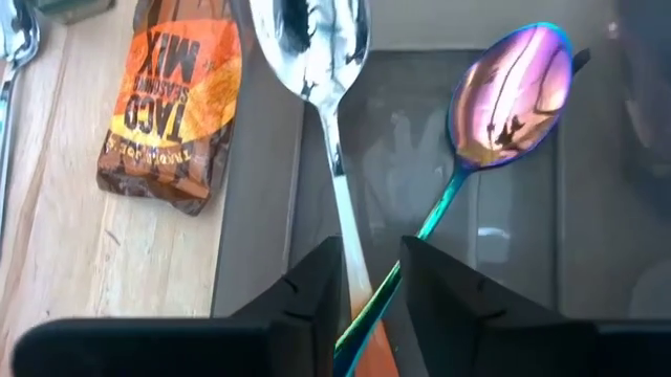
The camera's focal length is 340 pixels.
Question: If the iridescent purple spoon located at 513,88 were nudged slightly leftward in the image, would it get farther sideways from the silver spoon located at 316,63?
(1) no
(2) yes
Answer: 1

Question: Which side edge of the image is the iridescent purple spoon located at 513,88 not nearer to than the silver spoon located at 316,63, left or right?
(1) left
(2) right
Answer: 1

